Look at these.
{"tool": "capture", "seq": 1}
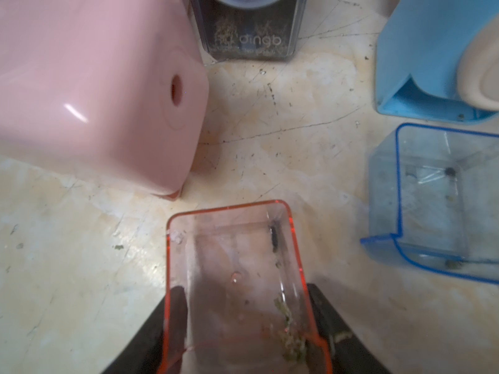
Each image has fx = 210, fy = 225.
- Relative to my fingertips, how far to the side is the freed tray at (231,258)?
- left 0.2 in
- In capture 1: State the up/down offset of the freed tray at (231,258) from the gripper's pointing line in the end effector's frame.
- up 0.3 in
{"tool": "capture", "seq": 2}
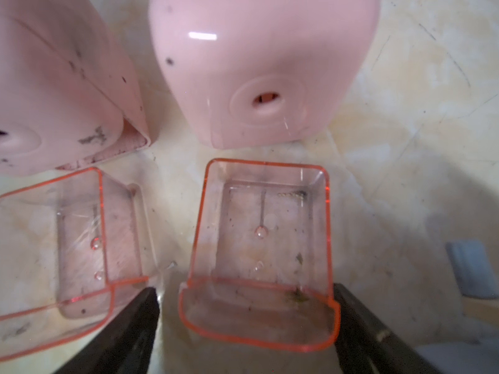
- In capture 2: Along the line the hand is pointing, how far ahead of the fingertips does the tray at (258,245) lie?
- 0.9 in
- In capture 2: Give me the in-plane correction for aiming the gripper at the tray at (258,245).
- right 0.3 in, up 0.5 in
